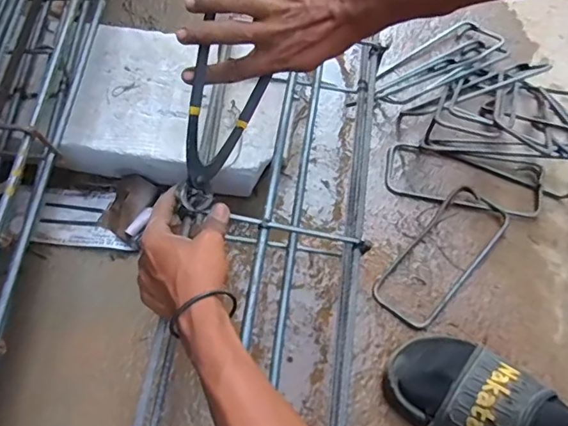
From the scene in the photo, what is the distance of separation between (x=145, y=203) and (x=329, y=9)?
0.326 metres

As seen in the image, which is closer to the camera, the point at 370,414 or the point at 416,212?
the point at 370,414

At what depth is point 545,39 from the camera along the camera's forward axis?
2.477ft

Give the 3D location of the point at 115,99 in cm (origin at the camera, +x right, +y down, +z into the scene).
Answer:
(-21.4, -14.5, 60.8)

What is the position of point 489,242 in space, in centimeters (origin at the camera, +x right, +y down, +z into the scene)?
(24.9, 3.6, 63.7)

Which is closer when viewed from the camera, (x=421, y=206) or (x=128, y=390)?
(x=128, y=390)

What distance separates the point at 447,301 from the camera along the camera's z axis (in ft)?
1.987

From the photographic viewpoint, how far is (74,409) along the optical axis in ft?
1.752

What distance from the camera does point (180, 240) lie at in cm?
41.9

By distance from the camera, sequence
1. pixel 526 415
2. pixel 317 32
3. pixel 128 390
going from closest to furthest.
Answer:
pixel 317 32, pixel 526 415, pixel 128 390

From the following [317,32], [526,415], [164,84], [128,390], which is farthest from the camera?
[164,84]

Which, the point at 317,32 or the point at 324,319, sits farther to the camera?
the point at 324,319

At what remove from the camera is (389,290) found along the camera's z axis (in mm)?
607

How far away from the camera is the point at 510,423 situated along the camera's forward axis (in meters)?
0.494

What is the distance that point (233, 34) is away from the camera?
40.7 cm

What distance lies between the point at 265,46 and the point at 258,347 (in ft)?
1.113

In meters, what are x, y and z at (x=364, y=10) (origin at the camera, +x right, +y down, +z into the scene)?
(0.067, -0.169, 0.417)

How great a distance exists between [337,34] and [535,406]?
395mm

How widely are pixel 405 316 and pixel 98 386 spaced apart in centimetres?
36.2

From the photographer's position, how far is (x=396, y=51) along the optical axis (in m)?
0.741

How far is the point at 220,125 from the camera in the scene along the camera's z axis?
1.962 feet

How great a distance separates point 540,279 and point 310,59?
1.304 feet

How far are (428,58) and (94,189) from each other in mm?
511
